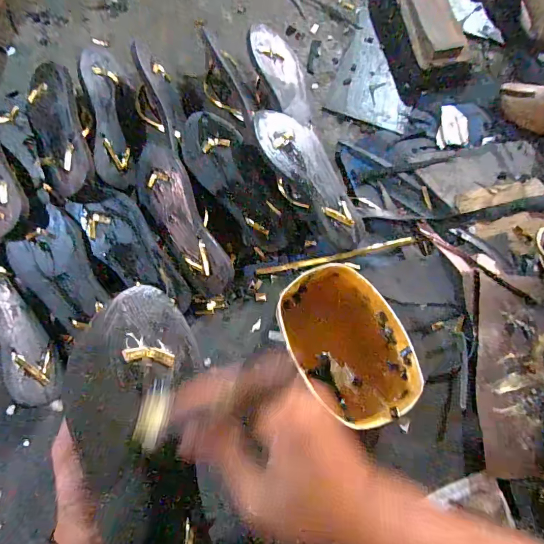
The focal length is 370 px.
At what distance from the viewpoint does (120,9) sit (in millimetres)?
675

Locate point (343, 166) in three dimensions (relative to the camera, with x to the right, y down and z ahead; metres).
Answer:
(0.117, -0.171, 0.601)

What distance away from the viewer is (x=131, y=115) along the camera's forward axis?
22.76 inches

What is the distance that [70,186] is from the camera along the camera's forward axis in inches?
20.28

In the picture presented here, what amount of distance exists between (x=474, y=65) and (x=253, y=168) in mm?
453

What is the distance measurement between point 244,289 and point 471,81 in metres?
0.54

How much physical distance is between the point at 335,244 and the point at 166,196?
257mm

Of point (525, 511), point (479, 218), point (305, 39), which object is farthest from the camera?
point (305, 39)

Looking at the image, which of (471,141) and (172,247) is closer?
(172,247)

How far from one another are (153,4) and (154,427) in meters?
0.75

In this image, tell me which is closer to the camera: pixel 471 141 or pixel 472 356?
pixel 472 356

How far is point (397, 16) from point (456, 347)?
0.57 metres

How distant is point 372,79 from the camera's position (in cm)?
64.3

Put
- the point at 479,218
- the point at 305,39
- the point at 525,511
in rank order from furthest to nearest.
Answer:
the point at 305,39 > the point at 479,218 > the point at 525,511

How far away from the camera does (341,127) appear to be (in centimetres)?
62.7

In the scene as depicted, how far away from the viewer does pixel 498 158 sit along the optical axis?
23.92 inches

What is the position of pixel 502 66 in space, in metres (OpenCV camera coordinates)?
(0.413, -0.368, 0.665)

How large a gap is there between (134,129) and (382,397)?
52.5 cm

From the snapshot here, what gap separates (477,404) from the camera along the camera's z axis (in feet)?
1.63

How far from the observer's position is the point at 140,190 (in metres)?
0.54

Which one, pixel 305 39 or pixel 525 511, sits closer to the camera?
pixel 525 511

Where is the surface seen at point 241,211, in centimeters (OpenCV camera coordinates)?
(-4.6, -9.0, 55.1)

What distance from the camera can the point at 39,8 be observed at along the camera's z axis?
652 mm
